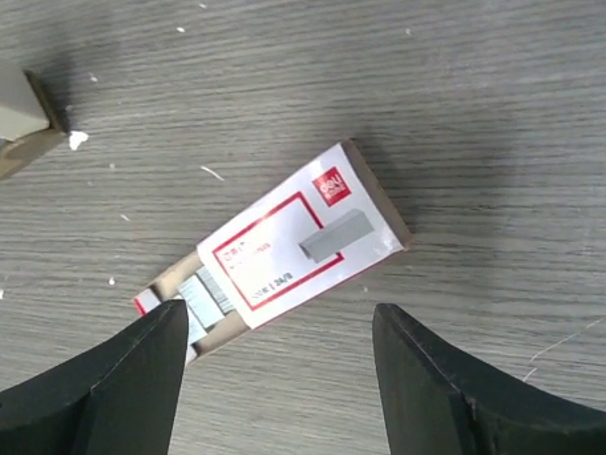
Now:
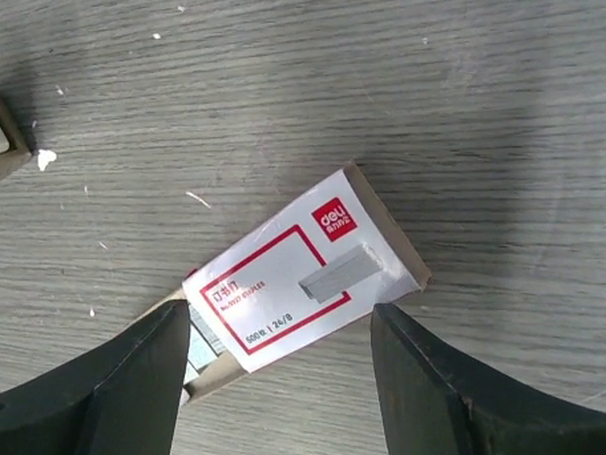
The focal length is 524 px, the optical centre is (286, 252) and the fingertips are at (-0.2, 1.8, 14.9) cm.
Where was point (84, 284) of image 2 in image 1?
[106, 254]
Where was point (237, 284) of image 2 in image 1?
[245, 245]
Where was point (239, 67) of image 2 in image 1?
[251, 55]
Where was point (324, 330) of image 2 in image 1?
[320, 288]
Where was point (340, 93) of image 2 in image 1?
[337, 77]
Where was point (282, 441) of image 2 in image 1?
[281, 398]
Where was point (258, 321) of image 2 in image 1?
[262, 279]
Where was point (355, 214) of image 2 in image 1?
[350, 182]
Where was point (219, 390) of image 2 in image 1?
[225, 348]
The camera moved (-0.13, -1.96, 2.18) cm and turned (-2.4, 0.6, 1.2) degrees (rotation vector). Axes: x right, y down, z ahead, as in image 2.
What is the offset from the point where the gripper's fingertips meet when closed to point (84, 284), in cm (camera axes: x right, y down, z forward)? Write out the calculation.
Match in image 1: (106, 254)
Lens distortion: small
With the camera's turn undone = (106, 254) rotated by (2.4, -0.6, -1.2) degrees = (100, 236)
Parallax in y = 236 − 284 = -48 px
Pixels from centre = 236 − 252 = -16 px
Depth = (focal length × move down − pixels from centre × move ahead) ÷ parallax = (524 × (-1.96) − (-16) × 2.18) ÷ (-48) = (-1027.04 − (-34.88)) ÷ (-48) = -992.16 ÷ (-48) = 20.7 cm
Right of the camera = (x − centre x) × depth ÷ focal length = (84 − 286) × 20.7 ÷ 524 = -8.0 cm
Down from the camera = (y − centre y) × depth ÷ focal length = (284 − 252) × 20.7 ÷ 524 = 1.3 cm
Offset = (right, down, depth) − fingertips = (-8.0, 1.3, 20.7) − (-0.2, 1.8, 14.9) = (-7.8, -0.5, 5.8) cm
Between the fingers? no
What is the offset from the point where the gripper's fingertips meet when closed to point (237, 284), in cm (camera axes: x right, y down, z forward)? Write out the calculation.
Match in image 1: (245, 245)
Lens distortion: small
With the camera's turn undone = (245, 245) rotated by (2.4, -0.6, -1.2) degrees = (239, 224)
Parallax in y = 224 − 284 = -60 px
Pixels from centre = 224 − 252 = -28 px
Depth = (focal length × move down − pixels from centre × move ahead) ÷ parallax = (524 × (-1.96) − (-28) × 2.18) ÷ (-60) = (-1027.04 − (-61.04)) ÷ (-60) = -966 ÷ (-60) = 16.1 cm
Right of the camera = (x − centre x) × depth ÷ focal length = (237 − 286) × 16.1 ÷ 524 = -1.5 cm
Down from the camera = (y − centre y) × depth ÷ focal length = (284 − 252) × 16.1 ÷ 524 = 1.0 cm
Offset = (right, down, depth) − fingertips = (-1.5, 1.0, 16.1) − (-0.2, 1.8, 14.9) = (-1.3, -0.8, 1.2) cm
Between the fingers? maybe
